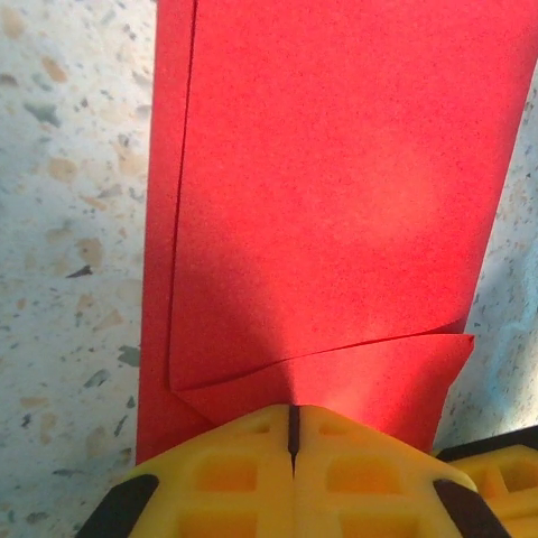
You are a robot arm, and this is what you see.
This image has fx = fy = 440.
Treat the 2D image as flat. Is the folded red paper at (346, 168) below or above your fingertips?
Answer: Above.
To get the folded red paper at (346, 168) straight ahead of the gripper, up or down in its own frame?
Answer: Up.
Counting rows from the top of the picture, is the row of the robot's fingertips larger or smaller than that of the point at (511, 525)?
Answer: Smaller.
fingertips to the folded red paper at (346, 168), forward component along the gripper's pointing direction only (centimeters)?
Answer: 1.6 centimeters.
